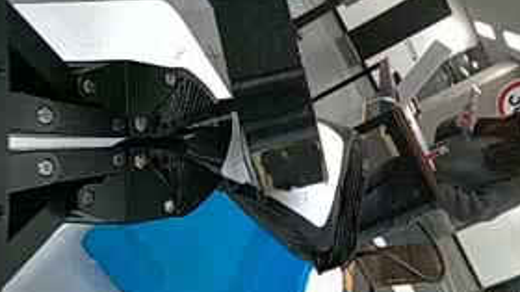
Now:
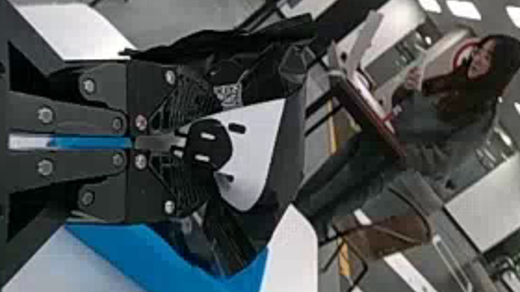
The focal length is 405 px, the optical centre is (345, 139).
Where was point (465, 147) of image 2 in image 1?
[503, 200]
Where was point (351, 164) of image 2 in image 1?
[382, 190]
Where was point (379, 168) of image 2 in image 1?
[411, 203]
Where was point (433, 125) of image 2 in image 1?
[476, 170]
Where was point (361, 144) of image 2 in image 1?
[395, 173]
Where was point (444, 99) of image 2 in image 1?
[494, 146]
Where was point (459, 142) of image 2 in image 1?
[499, 193]
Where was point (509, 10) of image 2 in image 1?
out of view
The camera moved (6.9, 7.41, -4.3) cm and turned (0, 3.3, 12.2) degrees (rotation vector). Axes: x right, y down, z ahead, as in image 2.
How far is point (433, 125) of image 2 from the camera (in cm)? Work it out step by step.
Same point in image 1: (476, 170)
Lens distortion: small
Without the rotation = (476, 170) rotated by (0, -3.3, -12.2) degrees = (454, 144)
Disparity in x = 454 − 433 = 21 px
Pixels from centre = 454 − 345 = 109 px
Depth = (focal length × move right − pixels from centre × move ahead) / disparity = (405 × 6.9 − 109 × (-4.3)) / 21 = (2794.5 − (-468.7)) / 21 = 3263.2 / 21 = 155.4 cm
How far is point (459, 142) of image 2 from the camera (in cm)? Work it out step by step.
Same point in image 1: (499, 193)
Lens distortion: small
Without the rotation = (499, 193) rotated by (0, -3.3, -12.2) degrees = (481, 161)
Disparity in x = 481 − 459 = 22 px
Pixels from centre = 481 − 345 = 136 px
Depth = (focal length × move right − pixels from centre × move ahead) / disparity = (405 × 6.9 − 136 × (-4.3)) / 22 = (2794.5 − (-584.8)) / 22 = 3379.3 / 22 = 153.6 cm
